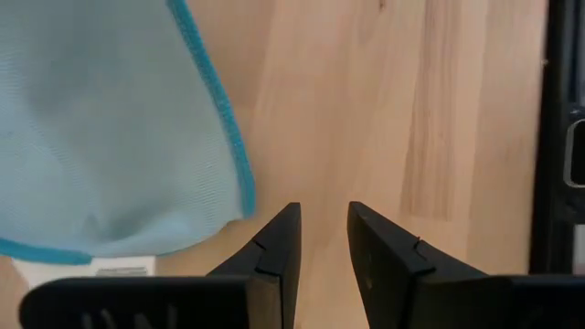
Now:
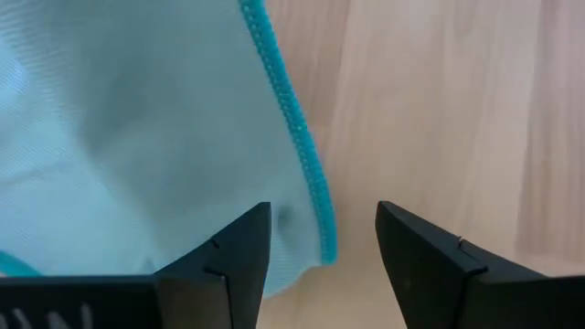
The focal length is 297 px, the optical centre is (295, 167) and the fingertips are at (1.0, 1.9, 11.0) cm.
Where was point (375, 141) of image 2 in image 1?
[291, 124]
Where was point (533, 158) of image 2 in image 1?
[414, 148]
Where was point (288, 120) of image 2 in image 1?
[217, 108]
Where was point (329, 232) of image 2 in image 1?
[251, 195]
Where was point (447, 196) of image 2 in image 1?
[347, 171]
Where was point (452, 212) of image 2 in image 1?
[350, 184]
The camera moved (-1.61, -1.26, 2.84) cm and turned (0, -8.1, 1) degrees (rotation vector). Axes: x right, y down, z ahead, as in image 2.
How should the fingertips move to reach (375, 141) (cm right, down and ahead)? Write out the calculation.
In image 1: (291, 124)
Lens distortion: small
Without the rotation = (291, 124) rotated by (0, 8.1, -1) degrees = (332, 123)
Shift in x = 332 - 375 = -43 px
Pixels from centre = 332 - 295 = 37 px
Depth = (focal length × move right - pixels from centre × move ahead) / shift = (297 × (-1.61) - 37 × 2.84) / (-43) = (-478.17 - 105.08) / (-43) = -583.25 / (-43) = 13.6 cm
Right of the camera = (x - centre x) × depth / focal length = (375 - 295) × 13.6 / 297 = 3.7 cm
Down from the camera = (y - centre y) × depth / focal length = (141 - 167) × 13.6 / 297 = -1.2 cm
From the fingertips = (right, down, depth) - fingertips = (3.7, -1.2, 13.6) - (1.0, 1.9, 11.0) = (2.7, -3.1, 2.6) cm
Is that point where the fingertips would close? no
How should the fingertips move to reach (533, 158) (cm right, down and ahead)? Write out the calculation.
In image 1: (414, 148)
Lens distortion: small
Without the rotation = (414, 148) rotated by (0, 8.1, -1) degrees = (466, 144)
Shift in x = 466 - 533 = -67 px
Pixels from centre = 466 - 295 = 171 px
Depth = (focal length × move right - pixels from centre × move ahead) / shift = (297 × (-1.61) - 171 × 2.84) / (-67) = (-478.17 - 485.64) / (-67) = -963.81 / (-67) = 14.4 cm
Right of the camera ≈ 11.7 cm
Down from the camera ≈ -0.4 cm
From the fingertips = (right, down, depth) - fingertips = (11.7, -0.4, 14.4) - (1.0, 1.9, 11.0) = (10.7, -2.3, 3.4) cm
Is that point where the fingertips would close? no
